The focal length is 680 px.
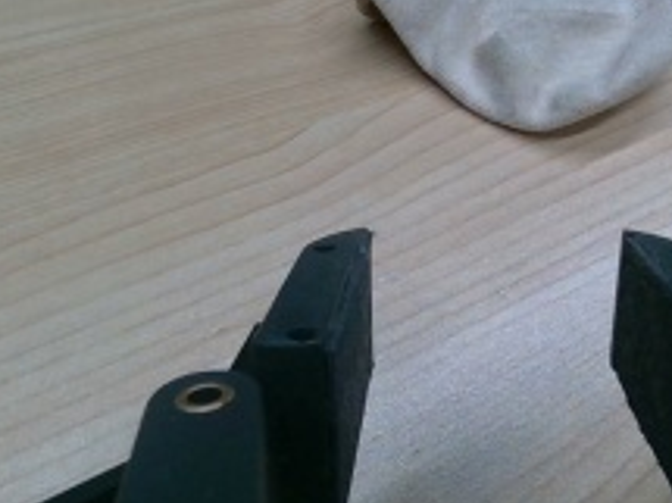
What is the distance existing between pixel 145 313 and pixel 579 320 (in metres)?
0.094

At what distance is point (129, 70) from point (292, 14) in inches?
2.10

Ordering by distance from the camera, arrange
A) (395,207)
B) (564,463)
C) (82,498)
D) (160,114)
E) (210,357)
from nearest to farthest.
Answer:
(82,498) < (564,463) < (210,357) < (395,207) < (160,114)

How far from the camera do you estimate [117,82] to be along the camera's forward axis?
20.8 cm

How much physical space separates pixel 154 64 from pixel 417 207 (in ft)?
0.323

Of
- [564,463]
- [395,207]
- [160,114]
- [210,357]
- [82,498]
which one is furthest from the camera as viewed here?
[160,114]

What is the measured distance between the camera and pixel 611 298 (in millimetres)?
143

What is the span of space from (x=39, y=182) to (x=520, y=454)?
13.7 centimetres

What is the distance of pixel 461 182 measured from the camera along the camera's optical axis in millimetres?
169

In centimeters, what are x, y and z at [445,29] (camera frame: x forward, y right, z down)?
(19.0, 3.1, -6.3)

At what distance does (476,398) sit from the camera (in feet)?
0.436

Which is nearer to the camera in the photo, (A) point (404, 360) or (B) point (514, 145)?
(A) point (404, 360)

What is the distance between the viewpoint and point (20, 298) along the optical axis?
0.162m

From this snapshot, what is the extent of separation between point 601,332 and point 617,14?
102 mm

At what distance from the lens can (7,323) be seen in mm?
158

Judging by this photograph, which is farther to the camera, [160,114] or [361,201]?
[160,114]

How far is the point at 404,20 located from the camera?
0.624 feet

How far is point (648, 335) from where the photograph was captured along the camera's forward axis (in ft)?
0.280

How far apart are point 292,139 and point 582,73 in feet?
0.265

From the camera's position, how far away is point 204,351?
0.484 feet

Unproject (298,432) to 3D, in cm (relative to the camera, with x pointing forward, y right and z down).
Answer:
(7.6, -0.4, 2.0)

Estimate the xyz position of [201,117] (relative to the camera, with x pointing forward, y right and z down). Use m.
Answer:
(0.195, -0.036, -0.037)

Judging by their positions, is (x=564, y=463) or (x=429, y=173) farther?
(x=429, y=173)
